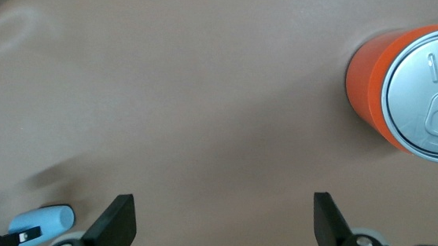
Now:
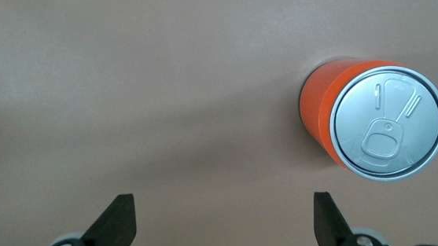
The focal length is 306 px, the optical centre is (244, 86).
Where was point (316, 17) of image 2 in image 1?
out of view
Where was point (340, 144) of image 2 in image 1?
[398, 128]
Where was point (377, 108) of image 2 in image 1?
[436, 80]
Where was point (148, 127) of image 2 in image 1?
[197, 144]
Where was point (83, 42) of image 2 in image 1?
[121, 73]
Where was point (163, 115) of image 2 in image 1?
[209, 129]
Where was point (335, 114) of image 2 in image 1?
[386, 96]
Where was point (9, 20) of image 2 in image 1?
[55, 68]
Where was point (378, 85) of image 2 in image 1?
[431, 54]
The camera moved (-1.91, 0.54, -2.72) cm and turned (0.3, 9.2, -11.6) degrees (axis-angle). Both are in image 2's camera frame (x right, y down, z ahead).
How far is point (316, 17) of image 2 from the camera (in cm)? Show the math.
Same point in image 1: out of view, so can't triangulate
Depth ~ 60.7 cm
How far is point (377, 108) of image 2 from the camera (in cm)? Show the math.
Same point in image 1: (436, 80)
Lens distortion: small
With the camera's turn undone = (436, 80) rotated by (-0.3, -9.2, 11.6) degrees = (371, 113)
Disparity in x = 371 - 377 = -6 px, too small to triangulate
Depth ~ 42.4 cm
